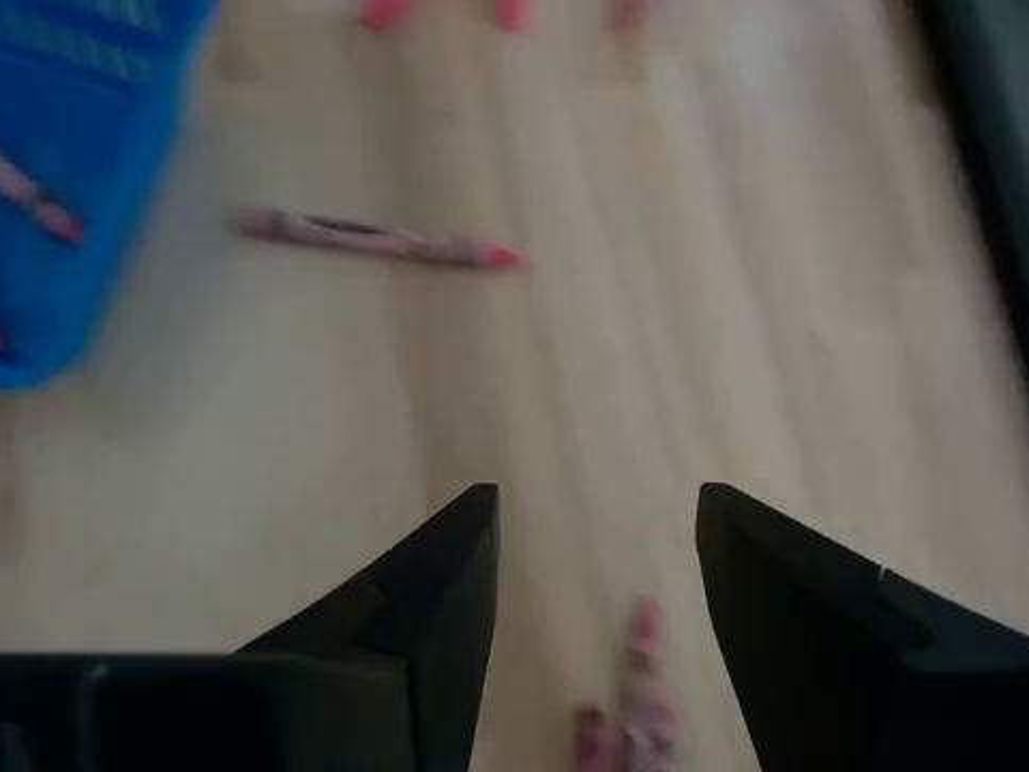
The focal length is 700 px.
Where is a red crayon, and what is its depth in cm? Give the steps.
Position in the image: (264, 224)
Edges: (241, 220), (518, 264)
Size in the image = √((518 - 241)² + (264 - 220)²) = 280 px
Actual size ≈ 9.2 cm
Distance from the camera = focal length × actual size / size in the image = 700 × 9.2 / 280 = 23.0 cm
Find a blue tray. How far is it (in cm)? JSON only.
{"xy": [61, 73], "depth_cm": 20.9}
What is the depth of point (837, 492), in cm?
27.4
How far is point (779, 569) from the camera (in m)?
0.077
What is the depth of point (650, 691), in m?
0.231
